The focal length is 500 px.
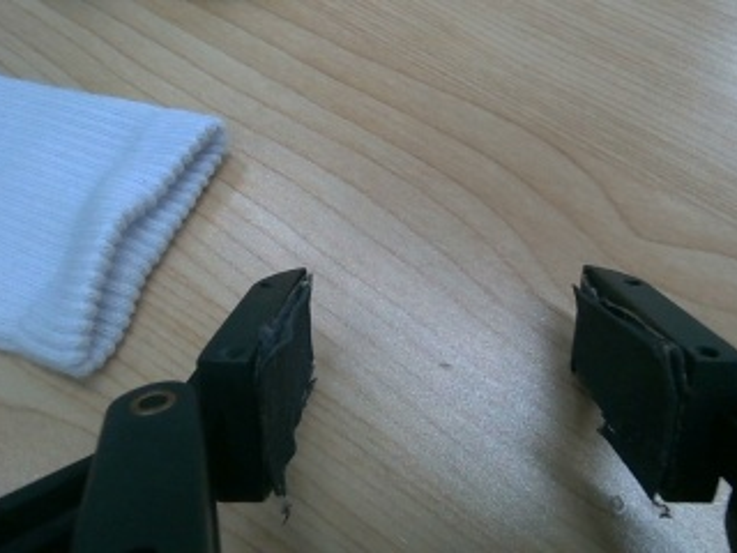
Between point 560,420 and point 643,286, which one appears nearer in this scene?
point 643,286

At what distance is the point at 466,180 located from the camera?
0.129m

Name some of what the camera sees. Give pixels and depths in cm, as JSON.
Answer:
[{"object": "ribbed cuff", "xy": [86, 231], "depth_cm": 12.0}]

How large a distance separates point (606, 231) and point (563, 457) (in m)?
0.055

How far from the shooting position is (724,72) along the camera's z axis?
0.135 metres

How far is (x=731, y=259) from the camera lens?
0.112 m

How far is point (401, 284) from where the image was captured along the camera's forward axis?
11.8 cm

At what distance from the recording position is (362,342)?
113mm

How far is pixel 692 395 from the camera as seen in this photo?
0.202 feet

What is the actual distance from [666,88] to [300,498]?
142 mm

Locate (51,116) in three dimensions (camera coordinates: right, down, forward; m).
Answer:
(-0.087, -0.044, 0.143)

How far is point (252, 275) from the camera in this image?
12.3cm

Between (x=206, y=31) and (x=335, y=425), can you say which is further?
(x=206, y=31)

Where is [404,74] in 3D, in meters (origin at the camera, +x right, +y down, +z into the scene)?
(0.011, -0.059, 0.146)

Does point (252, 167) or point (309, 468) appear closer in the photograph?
point (309, 468)

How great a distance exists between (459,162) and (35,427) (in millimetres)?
116

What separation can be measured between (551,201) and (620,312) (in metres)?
0.054

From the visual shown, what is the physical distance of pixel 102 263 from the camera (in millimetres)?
115
